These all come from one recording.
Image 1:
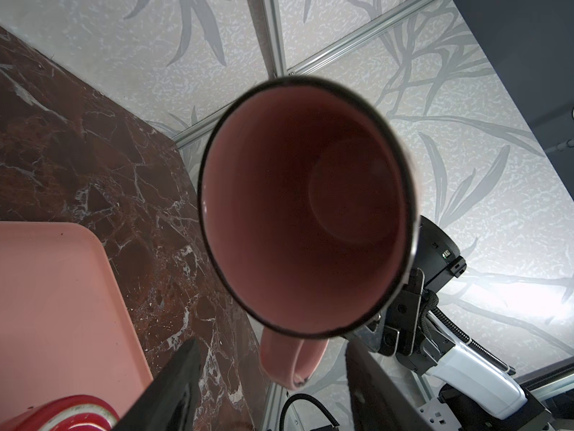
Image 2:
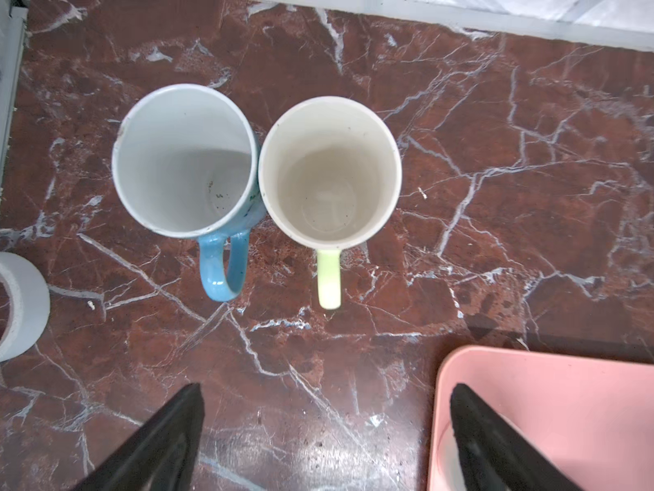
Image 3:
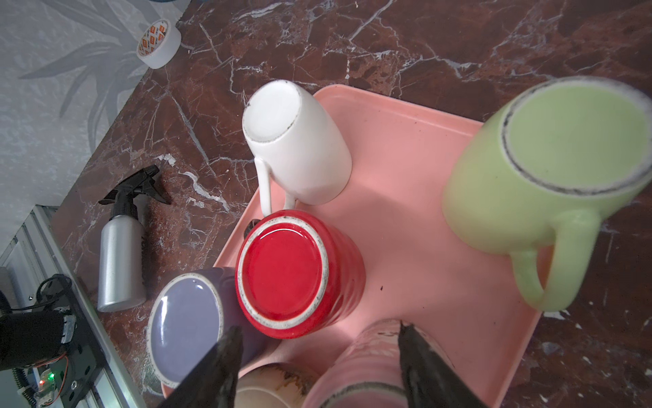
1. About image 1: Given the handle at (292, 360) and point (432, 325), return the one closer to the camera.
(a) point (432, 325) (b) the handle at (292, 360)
b
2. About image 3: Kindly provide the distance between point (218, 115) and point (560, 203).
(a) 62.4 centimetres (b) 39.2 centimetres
b
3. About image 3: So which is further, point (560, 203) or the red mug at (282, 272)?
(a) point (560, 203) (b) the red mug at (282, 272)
b
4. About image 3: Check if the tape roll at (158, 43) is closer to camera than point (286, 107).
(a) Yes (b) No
b
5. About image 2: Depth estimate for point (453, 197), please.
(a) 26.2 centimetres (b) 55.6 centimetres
a
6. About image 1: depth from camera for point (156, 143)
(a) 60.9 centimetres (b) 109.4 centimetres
a
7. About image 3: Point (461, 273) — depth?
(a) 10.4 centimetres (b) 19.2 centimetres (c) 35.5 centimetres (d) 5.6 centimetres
b
